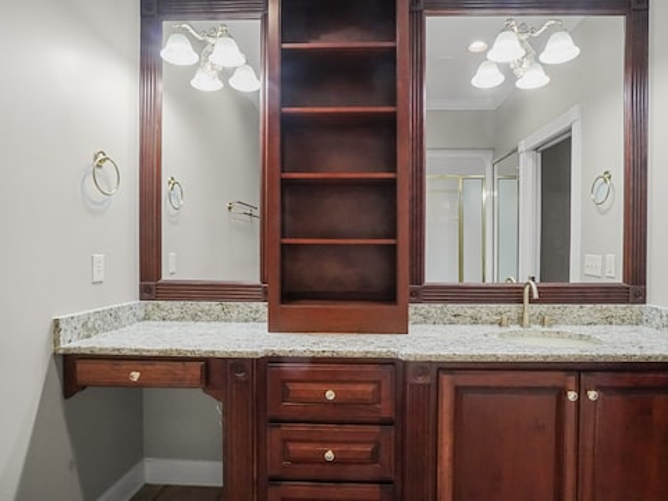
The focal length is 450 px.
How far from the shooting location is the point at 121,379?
171 centimetres

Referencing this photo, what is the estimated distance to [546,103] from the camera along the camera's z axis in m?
2.07

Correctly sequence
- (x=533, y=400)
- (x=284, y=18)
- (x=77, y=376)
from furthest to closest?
(x=284, y=18)
(x=77, y=376)
(x=533, y=400)

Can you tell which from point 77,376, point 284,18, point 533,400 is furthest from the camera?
point 284,18

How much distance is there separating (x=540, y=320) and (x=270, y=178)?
1378 mm

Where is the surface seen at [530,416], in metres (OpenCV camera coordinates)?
(0.68, 0.57, 1.49)

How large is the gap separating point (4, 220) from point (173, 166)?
2.89ft

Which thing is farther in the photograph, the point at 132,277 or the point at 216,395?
the point at 132,277

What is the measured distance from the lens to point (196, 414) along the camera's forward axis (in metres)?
2.31

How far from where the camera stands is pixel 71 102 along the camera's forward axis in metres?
1.79

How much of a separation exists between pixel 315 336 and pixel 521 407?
0.82 metres

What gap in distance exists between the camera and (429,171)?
6.87ft

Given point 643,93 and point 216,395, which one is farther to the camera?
point 643,93

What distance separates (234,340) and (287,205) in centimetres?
69

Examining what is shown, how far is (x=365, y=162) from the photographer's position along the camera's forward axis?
6.95 feet

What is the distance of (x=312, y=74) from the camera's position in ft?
6.98

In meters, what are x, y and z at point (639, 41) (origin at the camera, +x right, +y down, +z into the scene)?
(1.41, -0.97, 1.96)

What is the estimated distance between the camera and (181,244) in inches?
89.7

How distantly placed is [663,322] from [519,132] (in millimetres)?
1055

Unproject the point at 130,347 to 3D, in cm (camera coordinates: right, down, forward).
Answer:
(-73, 35, 169)

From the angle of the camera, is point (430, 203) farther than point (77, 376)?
Yes

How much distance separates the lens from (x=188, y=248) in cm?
228

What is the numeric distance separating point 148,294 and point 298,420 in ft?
3.56
